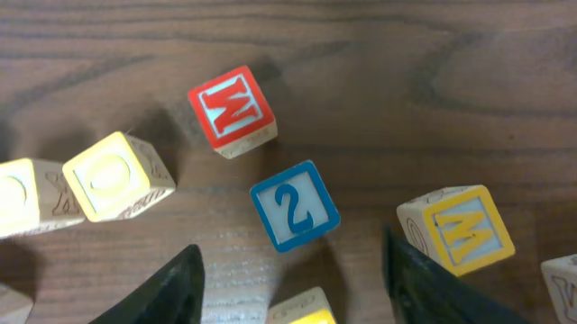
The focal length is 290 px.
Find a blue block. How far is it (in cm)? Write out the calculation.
Pixel: (291, 198)
Endpoints: (278, 173), (311, 239)
Size in the image = √((311 − 278)² + (239 − 173)²) = 74 px
Real size ≈ 3.0 cm
Distance from the camera = focal length × real size ÷ size in the image = 290 × 3.0 ÷ 74 = 11.8 cm
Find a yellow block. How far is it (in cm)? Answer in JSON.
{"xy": [117, 175], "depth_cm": 12.2}
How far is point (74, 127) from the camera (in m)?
0.158
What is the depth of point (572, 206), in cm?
15.1
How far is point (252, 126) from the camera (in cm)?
12.5
